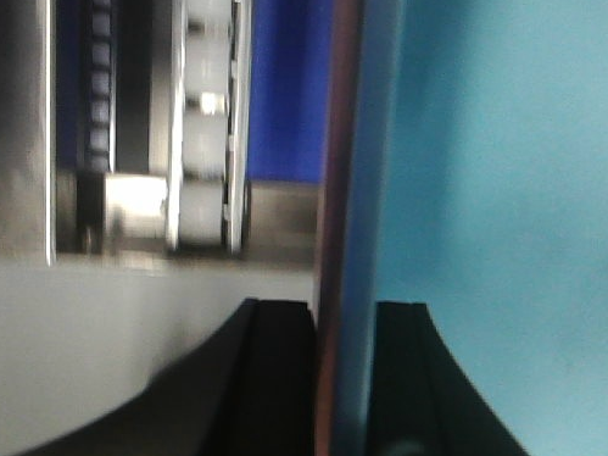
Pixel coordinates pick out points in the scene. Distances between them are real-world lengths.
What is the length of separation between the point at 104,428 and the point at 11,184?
0.224 metres

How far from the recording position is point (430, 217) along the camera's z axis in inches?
7.56

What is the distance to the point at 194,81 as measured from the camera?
0.952ft

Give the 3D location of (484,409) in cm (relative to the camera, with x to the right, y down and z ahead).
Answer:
(2.5, 2.5, 8.2)

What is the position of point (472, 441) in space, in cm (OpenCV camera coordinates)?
(2.1, 2.6, 7.5)

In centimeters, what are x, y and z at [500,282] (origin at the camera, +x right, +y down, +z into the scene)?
(6.1, 1.7, 18.7)

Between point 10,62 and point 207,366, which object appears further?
point 10,62

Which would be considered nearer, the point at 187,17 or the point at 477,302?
the point at 477,302

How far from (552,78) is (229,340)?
4.95 inches

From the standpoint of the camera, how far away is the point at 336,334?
0.306 ft

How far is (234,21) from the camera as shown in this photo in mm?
287

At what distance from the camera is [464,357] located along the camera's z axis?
205mm

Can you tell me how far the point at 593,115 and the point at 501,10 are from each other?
1.67 inches

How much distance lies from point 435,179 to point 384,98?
101 millimetres

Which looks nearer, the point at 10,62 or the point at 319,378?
the point at 319,378

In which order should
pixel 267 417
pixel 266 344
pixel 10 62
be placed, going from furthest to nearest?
pixel 10 62
pixel 266 344
pixel 267 417

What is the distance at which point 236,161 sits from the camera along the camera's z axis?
29.6 centimetres

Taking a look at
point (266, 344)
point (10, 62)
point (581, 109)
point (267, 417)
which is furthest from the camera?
point (10, 62)

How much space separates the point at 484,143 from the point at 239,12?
158 millimetres

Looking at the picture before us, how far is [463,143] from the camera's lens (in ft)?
0.592

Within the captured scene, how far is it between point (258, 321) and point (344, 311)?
22 mm

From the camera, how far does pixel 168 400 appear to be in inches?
3.16

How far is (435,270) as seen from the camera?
0.196 metres
